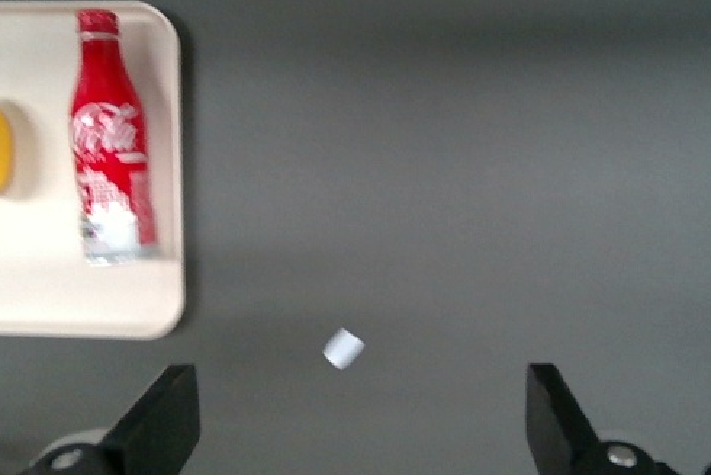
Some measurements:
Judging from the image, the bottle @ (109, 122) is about 19.1 centimetres long.
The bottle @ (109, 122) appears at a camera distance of 41.0 centimetres.
